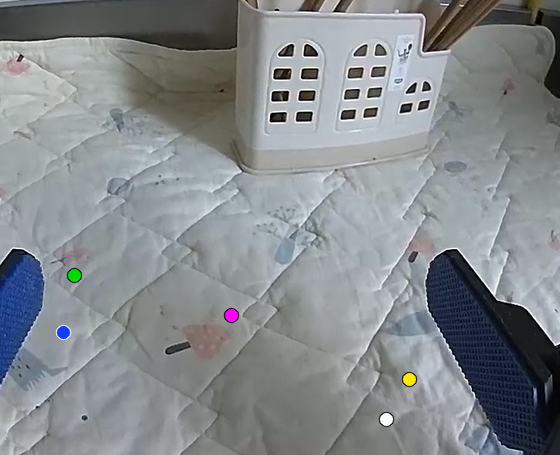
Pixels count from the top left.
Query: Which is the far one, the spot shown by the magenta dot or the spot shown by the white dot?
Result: The spot shown by the magenta dot
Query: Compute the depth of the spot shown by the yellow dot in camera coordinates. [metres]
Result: 0.266 m
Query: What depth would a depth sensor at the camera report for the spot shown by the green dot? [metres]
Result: 0.298 m
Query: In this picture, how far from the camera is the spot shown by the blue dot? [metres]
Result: 0.263 m
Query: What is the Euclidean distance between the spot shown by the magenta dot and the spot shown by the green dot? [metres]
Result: 0.107 m
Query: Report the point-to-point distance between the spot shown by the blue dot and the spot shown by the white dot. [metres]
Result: 0.190 m
